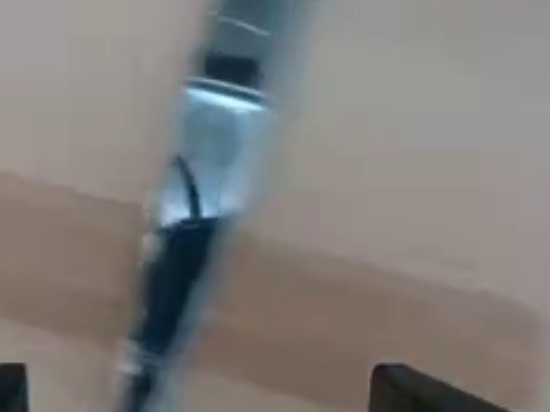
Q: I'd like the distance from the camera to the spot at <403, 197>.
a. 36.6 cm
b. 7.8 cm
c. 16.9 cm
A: c
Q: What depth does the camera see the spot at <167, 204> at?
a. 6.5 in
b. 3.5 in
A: a
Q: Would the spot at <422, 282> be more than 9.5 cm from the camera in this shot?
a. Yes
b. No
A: a
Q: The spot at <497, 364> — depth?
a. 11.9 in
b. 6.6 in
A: b
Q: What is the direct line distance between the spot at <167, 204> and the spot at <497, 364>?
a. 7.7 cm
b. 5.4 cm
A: a
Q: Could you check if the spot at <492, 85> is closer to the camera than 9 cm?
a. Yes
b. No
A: b
